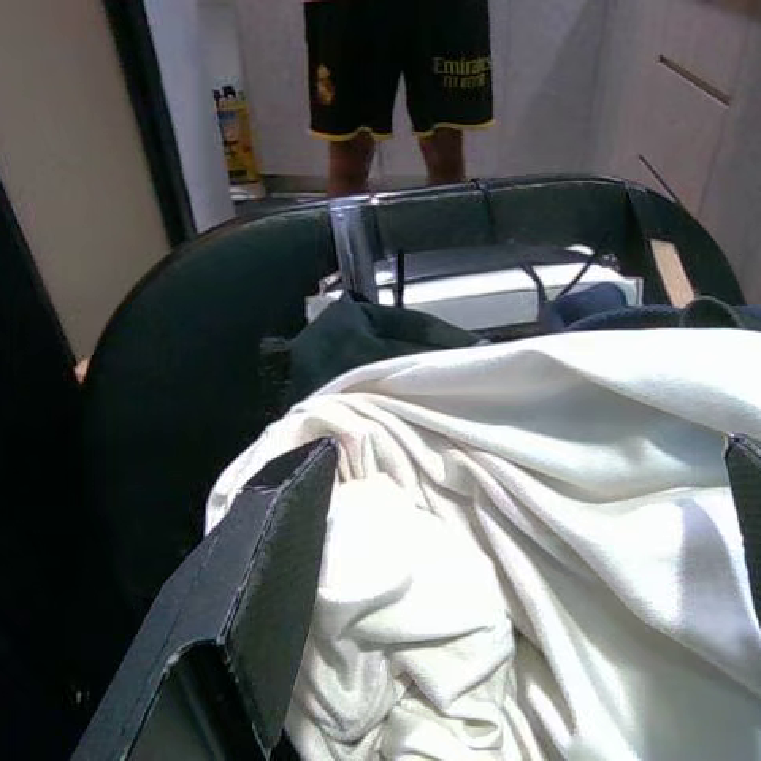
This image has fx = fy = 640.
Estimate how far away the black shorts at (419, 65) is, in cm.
105.8
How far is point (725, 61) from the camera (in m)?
1.088
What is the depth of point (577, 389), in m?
0.128
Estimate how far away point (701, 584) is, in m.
0.110
